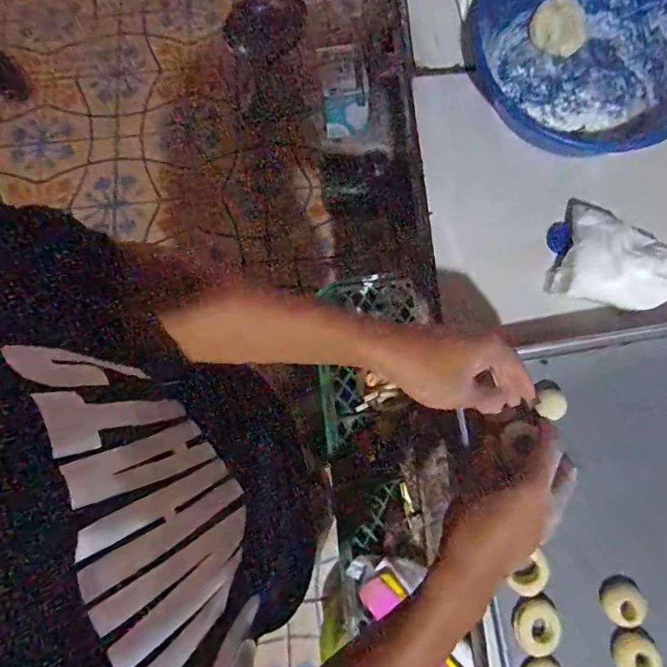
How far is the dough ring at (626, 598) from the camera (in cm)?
46.4
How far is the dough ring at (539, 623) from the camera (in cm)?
45.8
